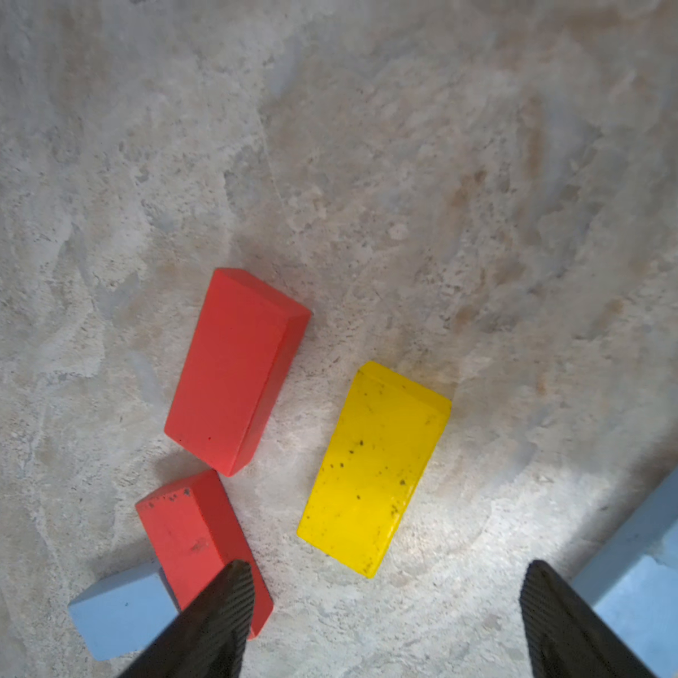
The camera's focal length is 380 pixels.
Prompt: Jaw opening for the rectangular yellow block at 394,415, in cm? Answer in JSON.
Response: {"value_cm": 3.0}

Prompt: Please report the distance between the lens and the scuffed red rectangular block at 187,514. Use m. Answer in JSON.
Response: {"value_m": 0.144}

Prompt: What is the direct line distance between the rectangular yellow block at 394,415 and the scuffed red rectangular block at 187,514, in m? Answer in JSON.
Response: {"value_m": 0.092}

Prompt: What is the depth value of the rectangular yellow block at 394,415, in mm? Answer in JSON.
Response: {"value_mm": 115}

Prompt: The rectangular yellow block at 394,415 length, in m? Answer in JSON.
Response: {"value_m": 0.063}

